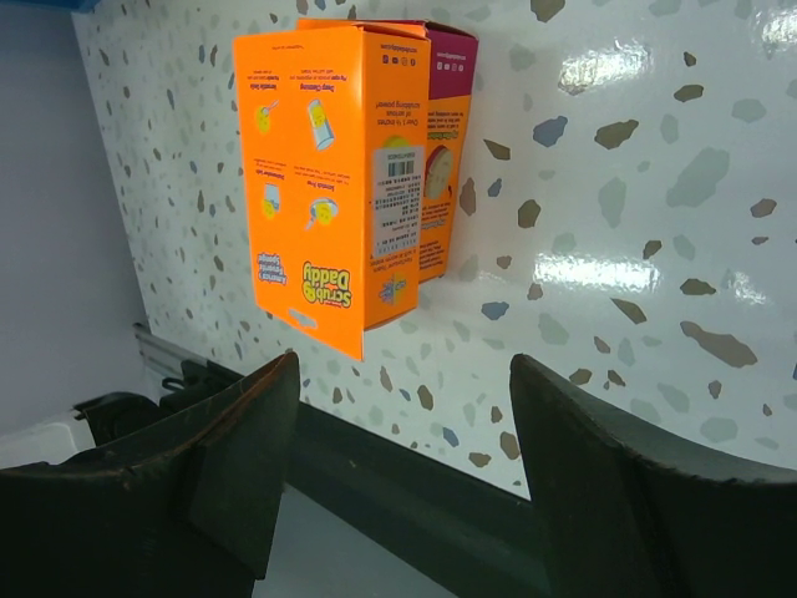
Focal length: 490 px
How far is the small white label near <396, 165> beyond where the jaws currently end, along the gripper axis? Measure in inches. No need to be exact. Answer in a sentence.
The fingertips would draw level with the small white label near <396, 165> after a forward move of 4 inches.
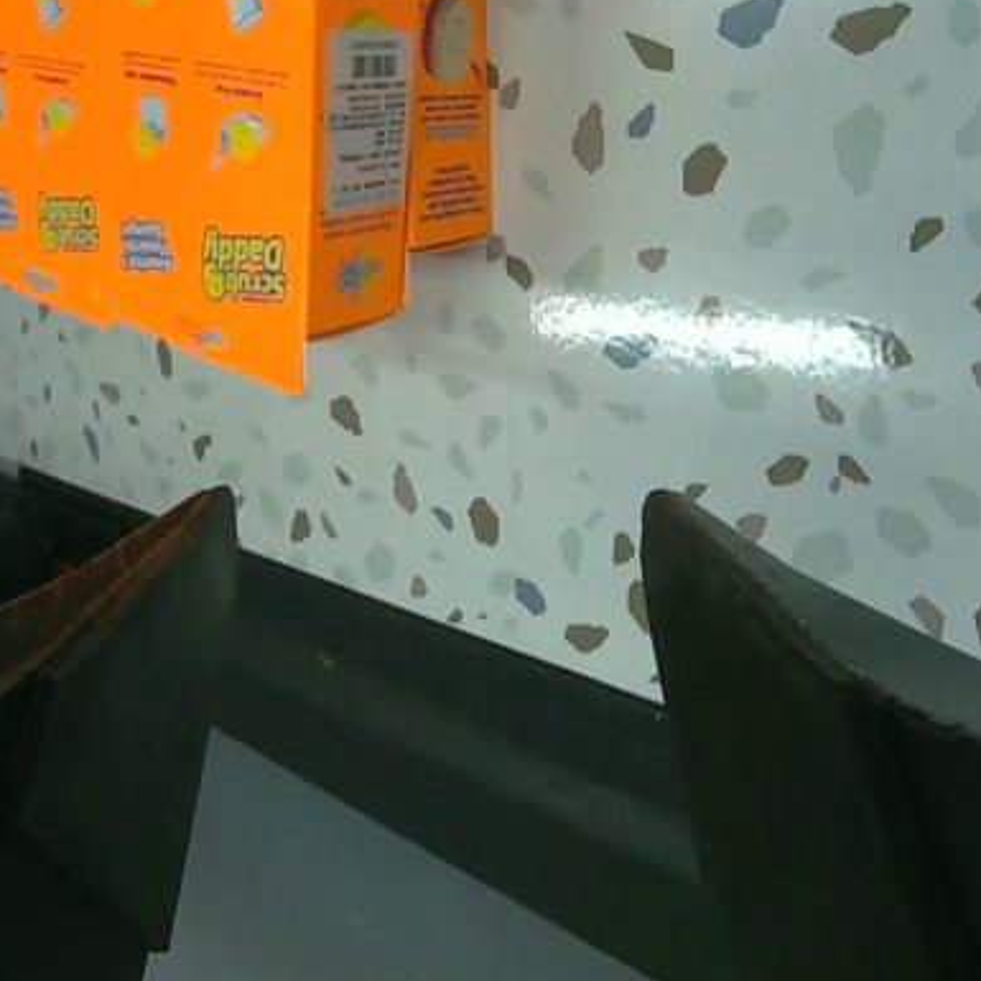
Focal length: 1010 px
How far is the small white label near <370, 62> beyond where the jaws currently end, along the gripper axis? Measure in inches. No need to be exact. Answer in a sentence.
The fingertips would draw level with the small white label near <370, 62> after a forward move of 6 inches.
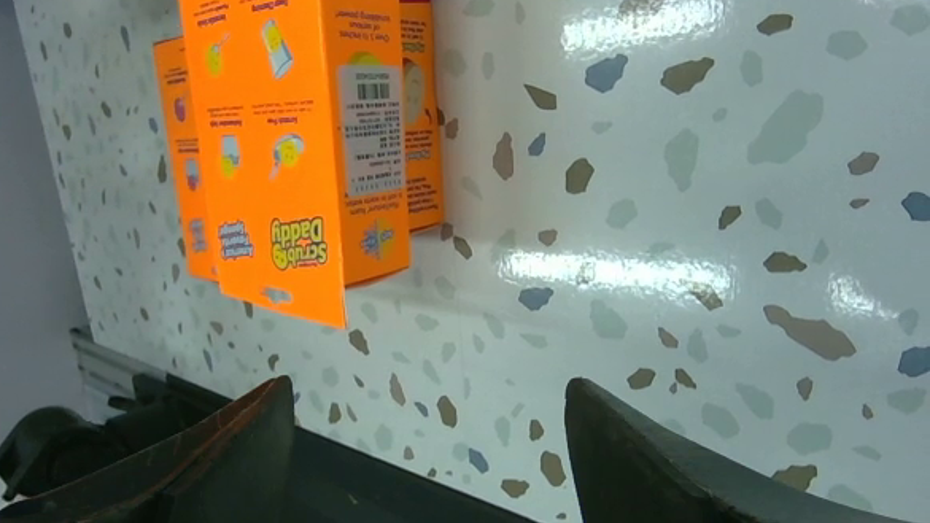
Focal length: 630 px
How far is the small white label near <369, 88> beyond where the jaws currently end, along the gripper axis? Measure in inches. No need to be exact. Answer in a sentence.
The fingertips would draw level with the small white label near <369, 88> after a forward move of 6 inches.
